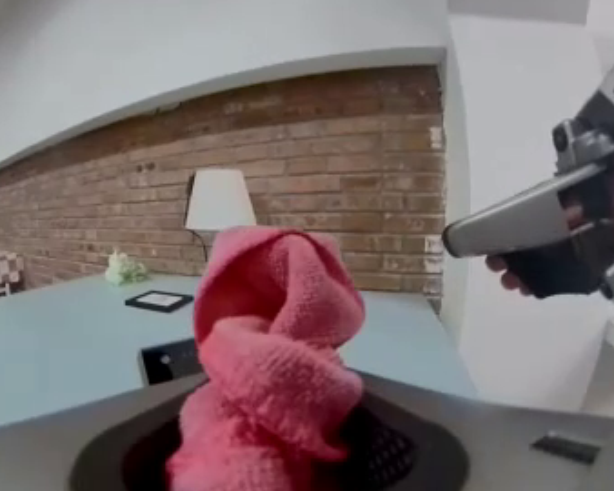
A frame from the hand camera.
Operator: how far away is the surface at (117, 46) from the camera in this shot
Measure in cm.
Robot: 78.8 cm
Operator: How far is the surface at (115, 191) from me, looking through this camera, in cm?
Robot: 101.3 cm
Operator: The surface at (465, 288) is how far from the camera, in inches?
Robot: 24.2 in
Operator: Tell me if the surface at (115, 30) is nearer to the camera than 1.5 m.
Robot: yes
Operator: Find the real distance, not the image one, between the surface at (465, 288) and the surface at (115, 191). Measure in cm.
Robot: 132.3 cm
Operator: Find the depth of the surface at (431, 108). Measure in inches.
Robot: 29.6 in
